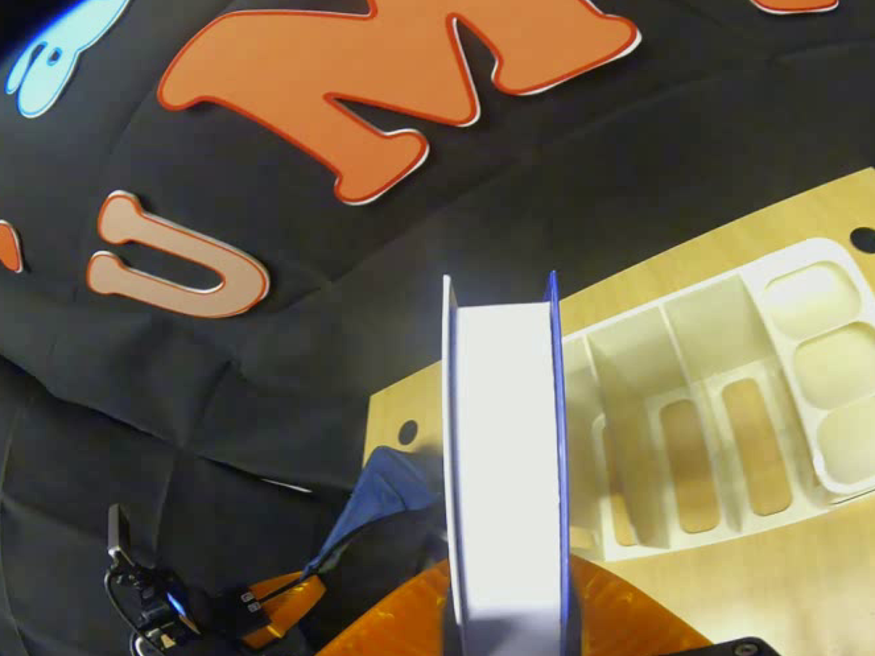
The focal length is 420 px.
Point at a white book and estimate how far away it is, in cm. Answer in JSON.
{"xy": [504, 416], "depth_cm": 12.8}
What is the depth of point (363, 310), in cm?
63.0
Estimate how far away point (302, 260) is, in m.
0.49
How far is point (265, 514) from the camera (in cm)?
92.2
